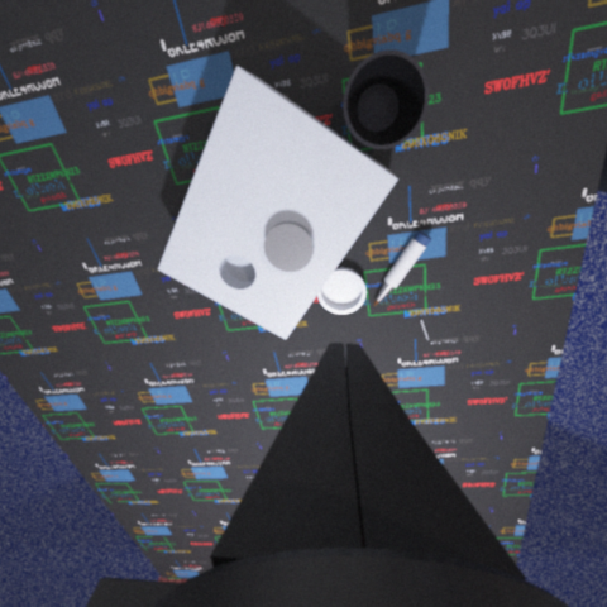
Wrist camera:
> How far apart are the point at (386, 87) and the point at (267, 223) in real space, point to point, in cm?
17.2
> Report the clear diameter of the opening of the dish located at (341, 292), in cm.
5.2
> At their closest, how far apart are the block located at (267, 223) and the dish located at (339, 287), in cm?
0.5
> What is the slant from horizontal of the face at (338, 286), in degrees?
0
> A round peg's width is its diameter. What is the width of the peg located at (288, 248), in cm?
4.8
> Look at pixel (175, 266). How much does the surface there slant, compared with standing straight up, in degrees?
90
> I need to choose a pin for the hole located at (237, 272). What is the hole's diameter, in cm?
3.9
